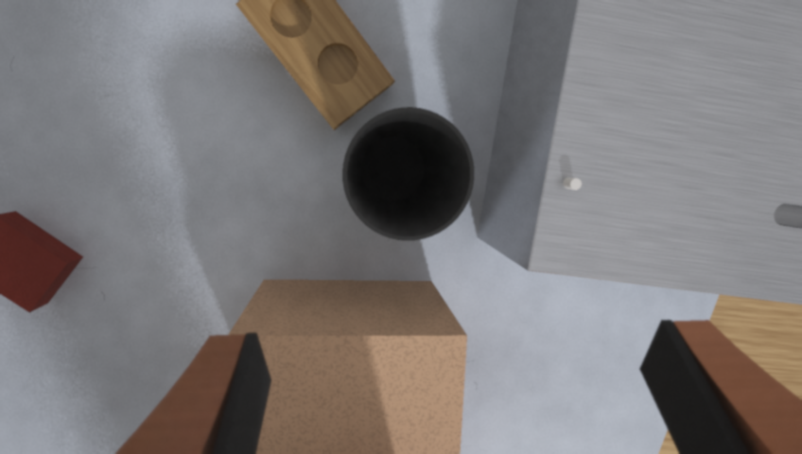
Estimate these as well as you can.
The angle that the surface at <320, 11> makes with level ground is 0°.
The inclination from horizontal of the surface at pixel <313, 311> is 90°.
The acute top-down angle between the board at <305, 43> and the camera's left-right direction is 52°.
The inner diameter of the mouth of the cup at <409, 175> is 0.04 meters.
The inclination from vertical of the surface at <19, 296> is 90°.
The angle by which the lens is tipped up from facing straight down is 11°.
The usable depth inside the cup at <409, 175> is 0.06 meters.
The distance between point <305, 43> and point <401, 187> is 0.08 meters.
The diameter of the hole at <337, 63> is 0.02 meters.
